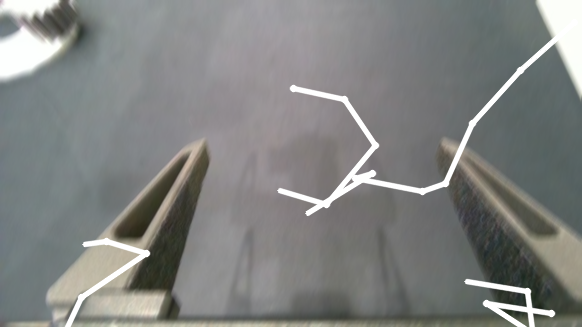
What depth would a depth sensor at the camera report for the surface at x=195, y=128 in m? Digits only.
0.253
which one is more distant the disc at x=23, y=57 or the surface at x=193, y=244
disc at x=23, y=57
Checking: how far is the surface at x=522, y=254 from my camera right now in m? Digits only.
0.075
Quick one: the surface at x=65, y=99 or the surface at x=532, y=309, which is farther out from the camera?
surface at x=65, y=99
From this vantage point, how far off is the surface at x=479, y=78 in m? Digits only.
0.268
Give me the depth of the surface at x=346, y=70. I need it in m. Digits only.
0.273
